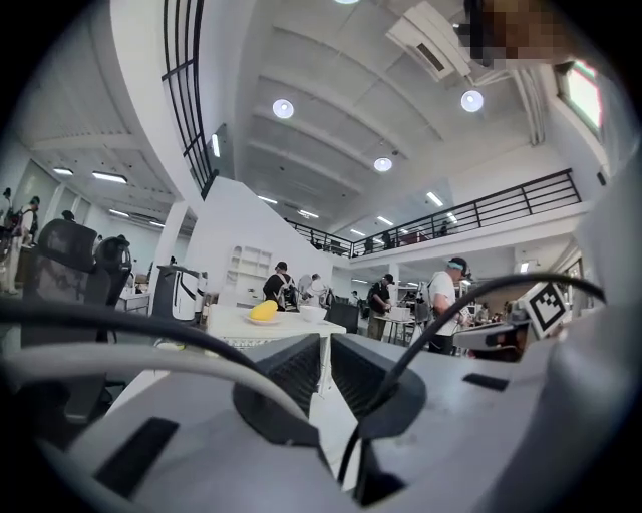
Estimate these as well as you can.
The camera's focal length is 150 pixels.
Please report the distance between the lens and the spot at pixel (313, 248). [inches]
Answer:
Around 175.1in.
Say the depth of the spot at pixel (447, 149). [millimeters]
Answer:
Estimated at 3140mm.
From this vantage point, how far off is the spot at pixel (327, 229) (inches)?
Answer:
I'd estimate 273.4in.
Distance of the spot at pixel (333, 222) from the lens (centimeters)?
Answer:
715.8cm or so.
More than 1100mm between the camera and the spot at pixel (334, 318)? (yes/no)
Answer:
Yes.
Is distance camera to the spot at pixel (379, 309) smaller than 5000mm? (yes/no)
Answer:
Yes.
